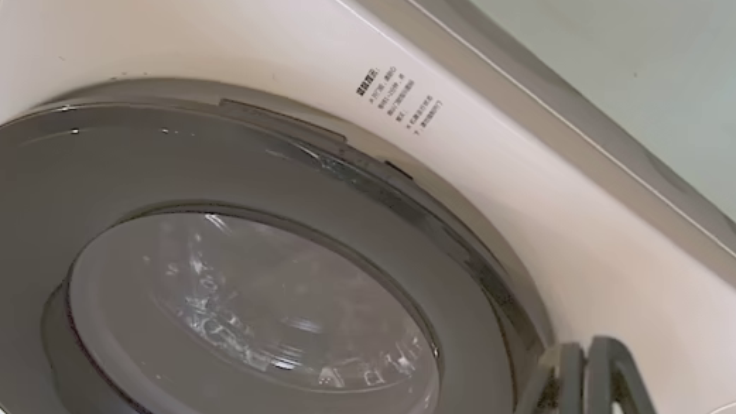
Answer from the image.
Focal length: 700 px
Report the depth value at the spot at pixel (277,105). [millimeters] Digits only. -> 469
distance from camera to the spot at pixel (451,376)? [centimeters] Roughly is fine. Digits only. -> 55
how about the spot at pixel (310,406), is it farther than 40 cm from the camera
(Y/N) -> Y
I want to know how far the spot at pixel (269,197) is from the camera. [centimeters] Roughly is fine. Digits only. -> 49
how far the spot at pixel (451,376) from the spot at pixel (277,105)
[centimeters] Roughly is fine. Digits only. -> 24
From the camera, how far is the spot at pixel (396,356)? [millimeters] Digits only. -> 590
